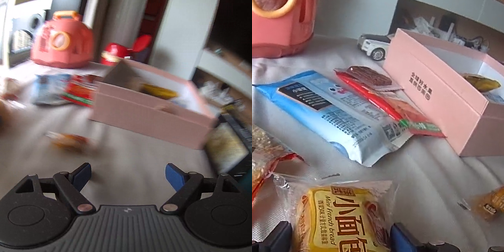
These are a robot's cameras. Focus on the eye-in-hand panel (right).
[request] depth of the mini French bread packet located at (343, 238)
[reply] approximately 11.4 centimeters
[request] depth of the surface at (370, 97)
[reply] approximately 29.9 centimeters
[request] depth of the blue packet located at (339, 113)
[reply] approximately 25.2 centimeters
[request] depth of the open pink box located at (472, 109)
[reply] approximately 26.9 centimeters
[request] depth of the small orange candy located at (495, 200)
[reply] approximately 22.2 centimeters
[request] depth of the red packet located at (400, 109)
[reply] approximately 29.4 centimeters
